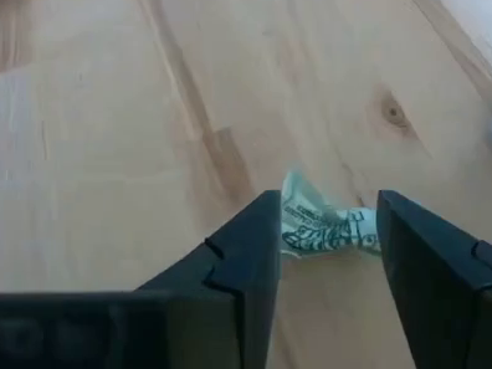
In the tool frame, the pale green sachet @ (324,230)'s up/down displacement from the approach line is 1.7cm down.
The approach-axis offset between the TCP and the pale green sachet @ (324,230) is 1.6cm.
